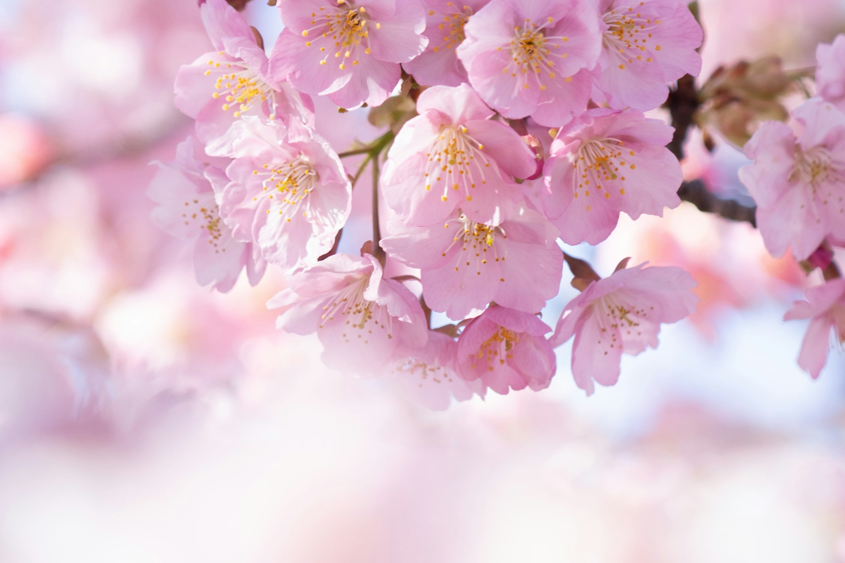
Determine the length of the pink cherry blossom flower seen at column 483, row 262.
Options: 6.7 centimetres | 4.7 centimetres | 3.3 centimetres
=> 3.3 centimetres
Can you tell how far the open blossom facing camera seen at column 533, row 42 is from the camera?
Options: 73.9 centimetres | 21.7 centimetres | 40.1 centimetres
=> 21.7 centimetres
